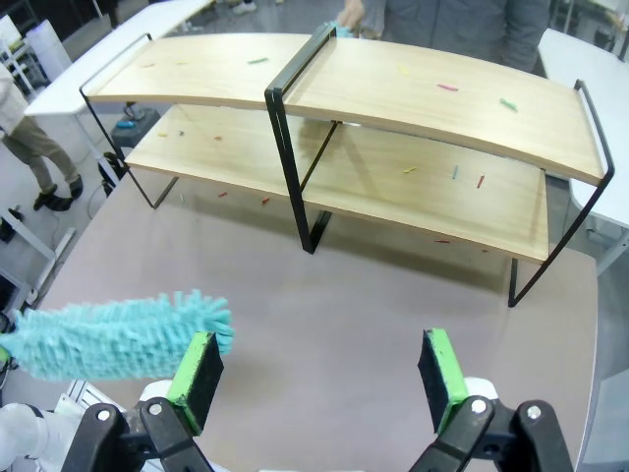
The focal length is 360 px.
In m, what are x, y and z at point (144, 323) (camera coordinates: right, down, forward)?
(-0.190, 0.091, 0.359)

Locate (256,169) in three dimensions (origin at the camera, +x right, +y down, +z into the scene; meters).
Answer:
(-0.103, -0.125, 0.601)

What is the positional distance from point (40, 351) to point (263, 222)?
19.80 inches

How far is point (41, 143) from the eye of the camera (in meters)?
1.658

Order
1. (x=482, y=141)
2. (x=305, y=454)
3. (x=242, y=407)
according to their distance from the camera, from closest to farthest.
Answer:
(x=482, y=141)
(x=305, y=454)
(x=242, y=407)

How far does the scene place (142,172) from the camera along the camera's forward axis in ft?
2.861

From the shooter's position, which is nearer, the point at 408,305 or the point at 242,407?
the point at 242,407

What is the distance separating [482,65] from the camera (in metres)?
0.417

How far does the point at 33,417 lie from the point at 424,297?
80.2cm

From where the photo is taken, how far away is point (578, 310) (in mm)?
542

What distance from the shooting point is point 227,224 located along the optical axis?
743 millimetres

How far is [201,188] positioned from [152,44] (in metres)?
0.355

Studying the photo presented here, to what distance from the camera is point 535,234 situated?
46.8 centimetres

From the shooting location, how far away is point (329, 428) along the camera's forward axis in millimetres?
508

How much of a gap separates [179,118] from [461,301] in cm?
69.2

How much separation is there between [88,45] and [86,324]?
16.718 ft

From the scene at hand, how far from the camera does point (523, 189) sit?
516 millimetres

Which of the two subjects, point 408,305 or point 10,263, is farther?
point 10,263

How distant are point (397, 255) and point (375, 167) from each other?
180 mm

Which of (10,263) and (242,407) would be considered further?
(10,263)

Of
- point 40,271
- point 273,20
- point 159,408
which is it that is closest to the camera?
point 159,408

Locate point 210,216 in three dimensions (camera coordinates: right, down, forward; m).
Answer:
(-0.230, -0.055, 0.759)

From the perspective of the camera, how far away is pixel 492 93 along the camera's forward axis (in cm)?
38.0
